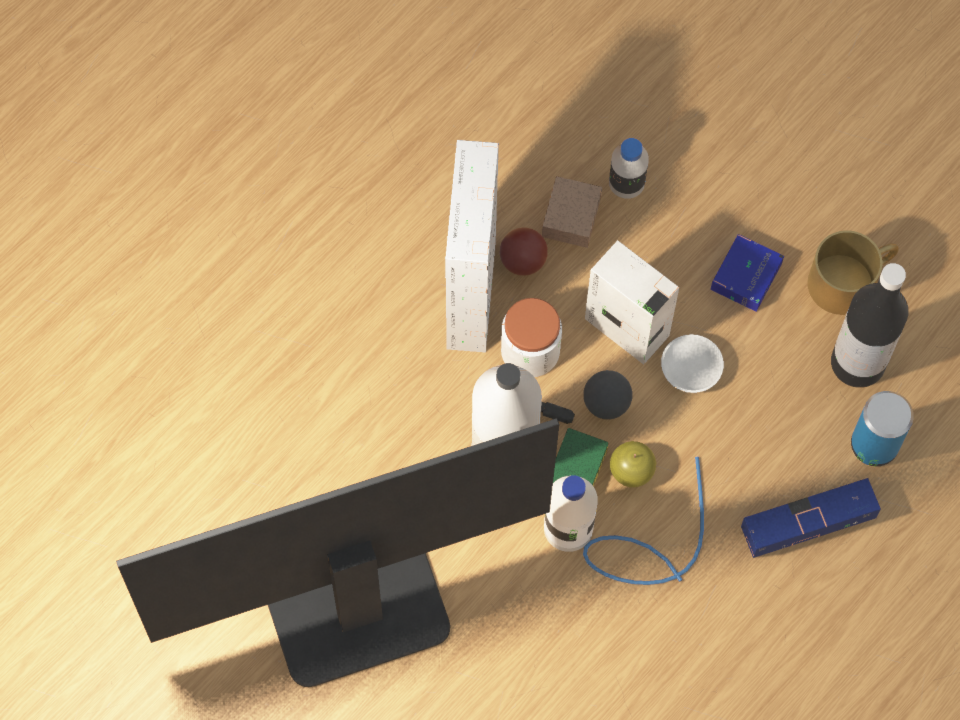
[request] Check whether the distance from the camera to point column 615, row 327 is below 220 centimetres. (Y/N)
[reply] N.
[request] Distance of the ball seen at column 607, row 394 from camera < 150 centimetres? (Y/N)
[reply] N.
[request] How far is the jar seen at column 532, row 336 from where the picture was taken, in centimeters? Tell me briefly.
[reply] Maybe 333 centimetres.
[request] Tell me how far into the scene point column 166, row 584 sits, measured from the camera. Use centimeters. Tell me briefly.
[reply] Maybe 293 centimetres.
[request] Estimate depth: the mug seen at column 845, row 269. Use centimeters. Answer in a sentence.
[reply] It's 348 centimetres away.
